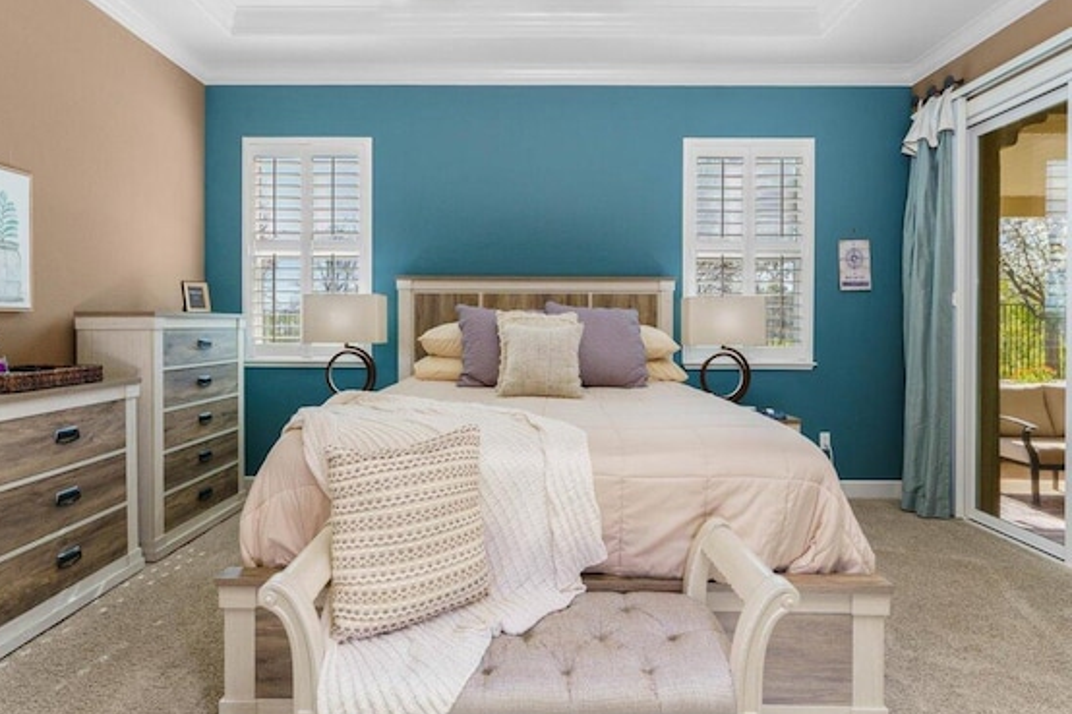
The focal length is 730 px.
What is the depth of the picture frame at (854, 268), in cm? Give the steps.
Opposite edges: (854, 238), (855, 291)
True span ≈ 33.5 cm
Apparent span = √((855 − 854)² + (291 − 238)²) = 53 px
Distance = focal length × true span ÷ apparent span = 730 × 33.5 ÷ 53 = 461.4 cm
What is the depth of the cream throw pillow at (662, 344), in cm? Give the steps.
Opposite edges: (643, 345), (679, 345)
True span ≈ 20.0 cm
Apparent span = 679 − 643 = 36 px
Distance = focal length × true span ÷ apparent span = 730 × 20.0 ÷ 36 = 405.6 cm
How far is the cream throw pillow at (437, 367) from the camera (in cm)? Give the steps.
Opposite edges: (413, 368), (462, 370)
True span ≈ 26.3 cm
Apparent span = √((462 − 413)² + (370 − 368)²) = 49 px
Distance = focal length × true span ÷ apparent span = 730 × 26.3 ÷ 49 = 391.8 cm
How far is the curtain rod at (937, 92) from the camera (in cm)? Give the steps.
Opposite edges: (911, 105), (963, 78)
True span ≈ 33.5 cm
Apparent span = √((963 − 911)² + (105 − 78)²) = 59 px
Distance = focal length × true span ÷ apparent span = 730 × 33.5 ÷ 59 = 414.5 cm
